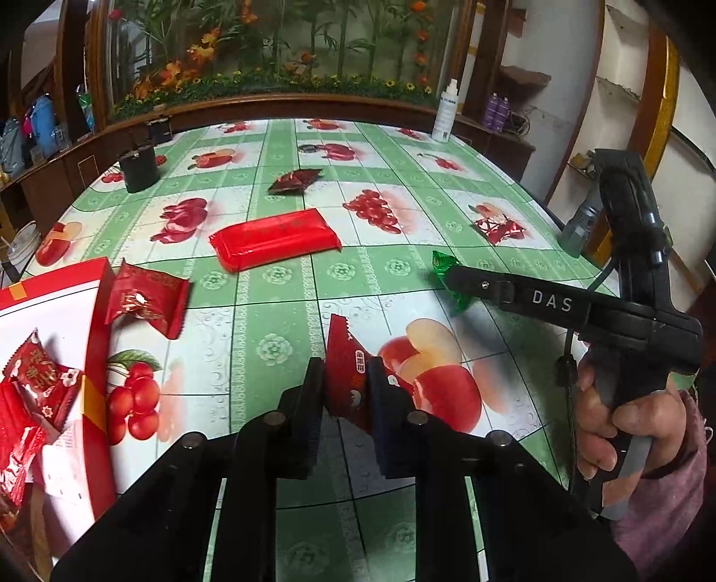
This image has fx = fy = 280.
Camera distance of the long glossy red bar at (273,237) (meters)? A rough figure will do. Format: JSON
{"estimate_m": 0.22}
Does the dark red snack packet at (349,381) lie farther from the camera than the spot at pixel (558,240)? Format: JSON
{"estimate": false}
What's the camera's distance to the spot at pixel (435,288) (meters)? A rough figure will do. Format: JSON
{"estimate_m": 0.23}
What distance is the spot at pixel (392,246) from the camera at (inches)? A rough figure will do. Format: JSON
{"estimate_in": 10}
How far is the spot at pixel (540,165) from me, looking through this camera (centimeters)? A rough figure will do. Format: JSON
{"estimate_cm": 122}
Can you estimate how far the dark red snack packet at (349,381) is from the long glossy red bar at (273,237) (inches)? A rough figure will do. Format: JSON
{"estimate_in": 6}
